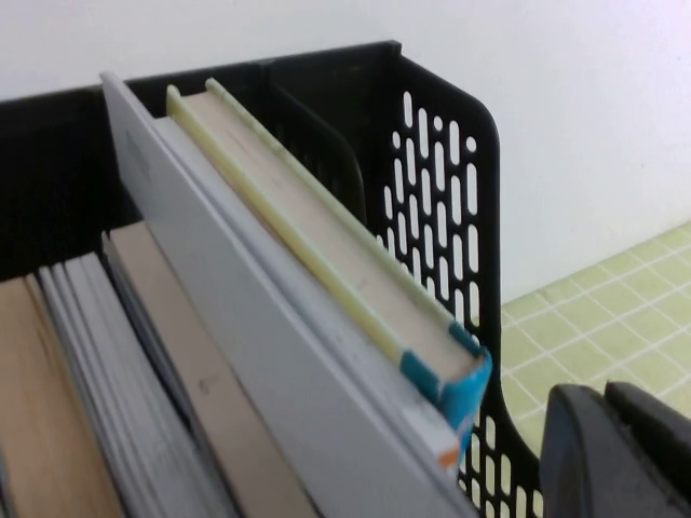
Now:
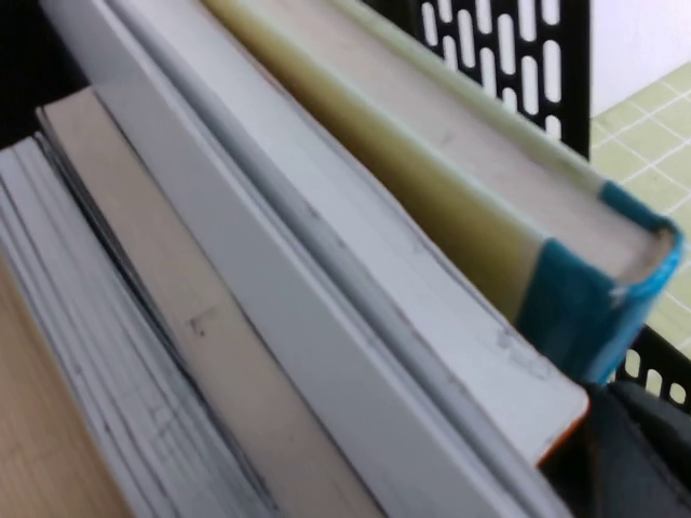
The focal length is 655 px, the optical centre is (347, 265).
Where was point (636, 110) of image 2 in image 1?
[571, 286]
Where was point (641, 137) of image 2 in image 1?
[574, 310]
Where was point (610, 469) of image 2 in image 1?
on the gripper
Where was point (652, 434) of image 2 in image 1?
on the gripper
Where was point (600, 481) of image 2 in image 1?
on the gripper
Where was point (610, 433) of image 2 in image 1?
on the gripper
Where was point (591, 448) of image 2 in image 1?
on the gripper
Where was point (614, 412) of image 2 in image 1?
on the gripper
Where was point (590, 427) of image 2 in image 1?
on the gripper
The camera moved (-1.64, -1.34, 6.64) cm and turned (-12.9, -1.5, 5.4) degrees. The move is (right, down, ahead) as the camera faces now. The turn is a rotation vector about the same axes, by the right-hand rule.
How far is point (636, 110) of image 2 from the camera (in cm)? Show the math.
In image 1: (571, 286)
Lens distortion: small
With the camera's turn undone = (571, 286) rotated by (12.9, 1.5, -5.4) degrees = (590, 114)
Parallax in x = 590 − 636 = -46 px
Pixels from centre = 590 − 347 = 243 px
Depth = (focal length × move right − pixels from centre × move ahead) ÷ parallax = (655 × (-1.64) − 243 × 6.64) ÷ (-46) = (-1074.2 − 1613.52) ÷ (-46) = -2687.72 ÷ (-46) = 58.4 cm
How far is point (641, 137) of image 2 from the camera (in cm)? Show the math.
In image 1: (574, 310)
Lens distortion: small
With the camera's turn undone = (574, 310) rotated by (12.9, 1.5, -5.4) degrees = (593, 138)
Parallax in x = 593 − 641 = -48 px
Pixels from centre = 593 − 347 = 246 px
Depth = (focal length × move right − pixels from centre × move ahead) ÷ parallax = (655 × (-1.64) − 246 × 6.64) ÷ (-48) = (-1074.2 − 1633.44) ÷ (-48) = -2707.64 ÷ (-48) = 56.4 cm
